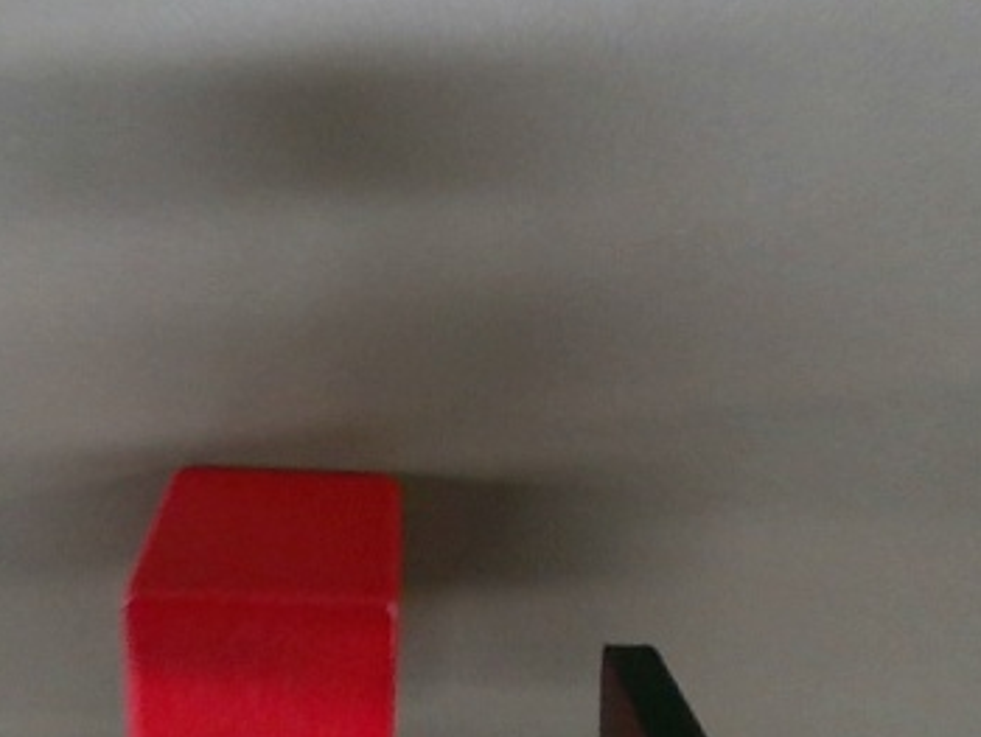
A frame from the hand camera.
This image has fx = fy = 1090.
1. Relative to the gripper, how far over to the left or right is the small glossy red block @ 264,587? Reply in plain English.
That's 0.005 metres to the left.
2. How far forward, along the gripper's axis, is the small glossy red block @ 264,587 from the tips of the jaws? Reply in plain English.
Something like 0.031 metres.
